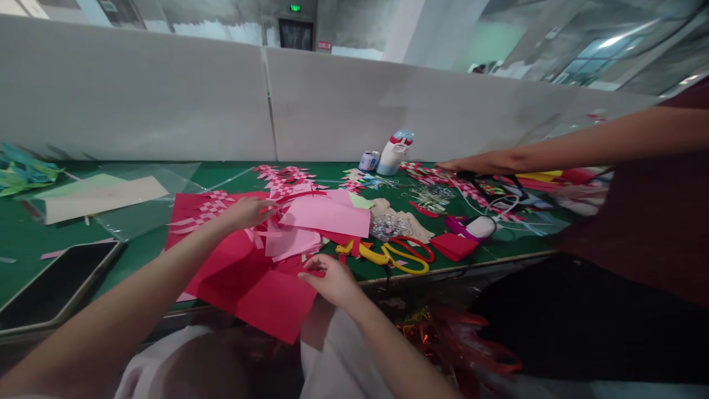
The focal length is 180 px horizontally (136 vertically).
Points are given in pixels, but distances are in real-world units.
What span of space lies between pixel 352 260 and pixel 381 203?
0.25 m

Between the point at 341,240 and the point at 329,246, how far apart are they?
3.5 centimetres

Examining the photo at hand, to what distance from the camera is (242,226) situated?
0.28 meters

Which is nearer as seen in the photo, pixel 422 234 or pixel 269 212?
pixel 269 212

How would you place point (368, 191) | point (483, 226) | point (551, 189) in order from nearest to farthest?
1. point (483, 226)
2. point (368, 191)
3. point (551, 189)

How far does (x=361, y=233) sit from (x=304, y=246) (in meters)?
0.13

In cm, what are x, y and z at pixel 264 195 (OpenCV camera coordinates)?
(-25.8, -1.5, 48.3)

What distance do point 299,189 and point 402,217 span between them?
1.033ft

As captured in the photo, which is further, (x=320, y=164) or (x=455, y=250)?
(x=320, y=164)

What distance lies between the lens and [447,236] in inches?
19.18

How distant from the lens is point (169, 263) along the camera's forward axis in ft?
0.65

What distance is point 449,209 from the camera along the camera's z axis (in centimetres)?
60.4

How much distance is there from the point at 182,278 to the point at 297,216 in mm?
252

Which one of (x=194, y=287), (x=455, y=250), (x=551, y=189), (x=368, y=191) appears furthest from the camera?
(x=551, y=189)

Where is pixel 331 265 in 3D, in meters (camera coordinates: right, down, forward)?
(-0.037, 0.140, 0.286)

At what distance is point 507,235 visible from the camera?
1.835 ft

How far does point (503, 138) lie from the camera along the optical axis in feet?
2.84

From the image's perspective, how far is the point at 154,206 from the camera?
0.38 meters

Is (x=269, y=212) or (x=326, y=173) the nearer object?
(x=269, y=212)

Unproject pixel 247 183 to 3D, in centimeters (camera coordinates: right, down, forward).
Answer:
(-33.0, -6.7, 51.3)

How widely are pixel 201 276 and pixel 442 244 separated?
1.604 feet

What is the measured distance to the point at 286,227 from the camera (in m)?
0.41

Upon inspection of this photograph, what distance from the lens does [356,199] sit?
540 mm
